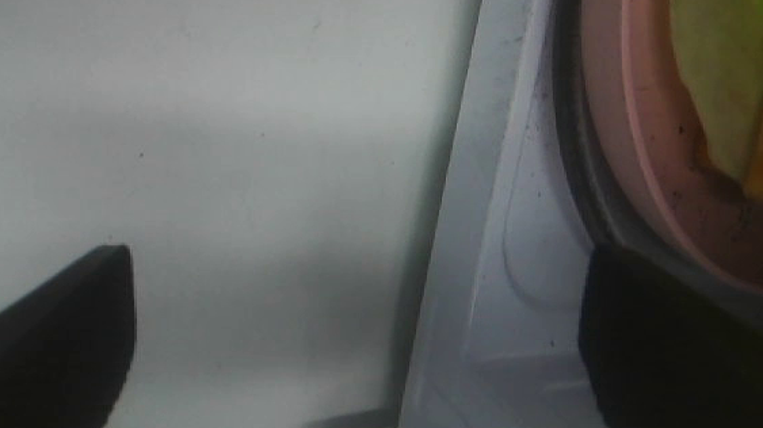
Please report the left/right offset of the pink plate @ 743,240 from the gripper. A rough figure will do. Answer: right: 14cm
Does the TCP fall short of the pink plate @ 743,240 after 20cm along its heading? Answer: no
